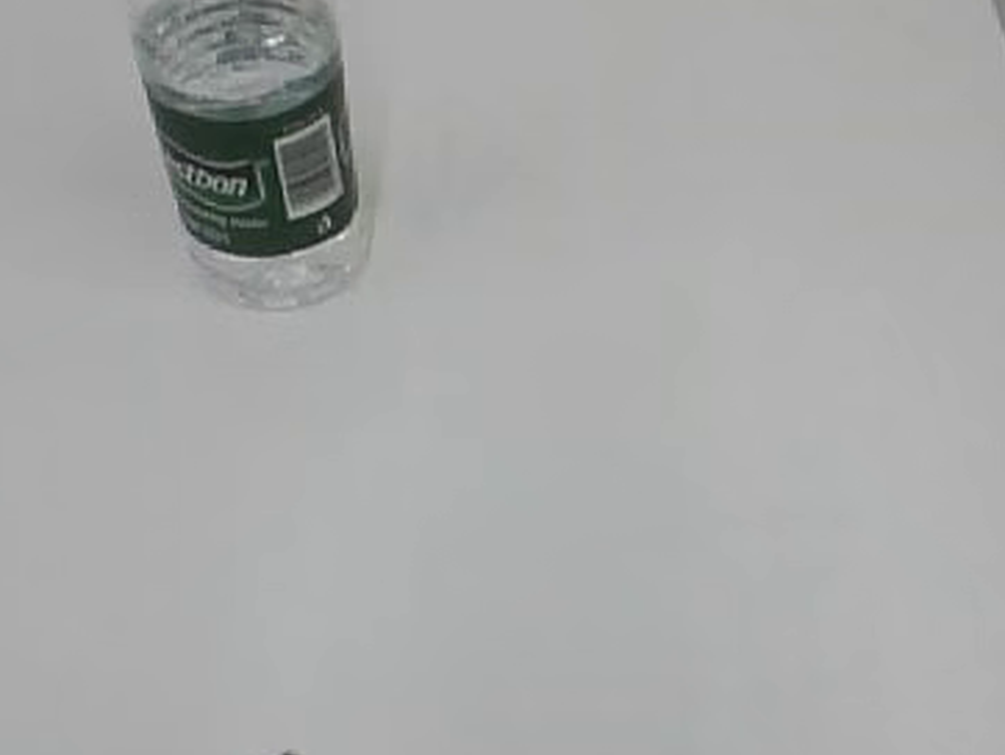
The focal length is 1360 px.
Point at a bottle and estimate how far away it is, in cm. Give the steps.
Pixel: (231, 1)
Opposite edges: (154, 116), (343, 83)
Span in pixels = sqrt((343 - 154)^2 + (116 - 83)^2) = 192 px
Actual span ≈ 5.6 cm
Depth = focal length * actual span / span in pixels = 1360 * 5.6 / 192 = 39.7 cm
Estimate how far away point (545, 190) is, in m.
0.510
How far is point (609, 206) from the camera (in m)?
0.506
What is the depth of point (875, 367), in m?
0.465
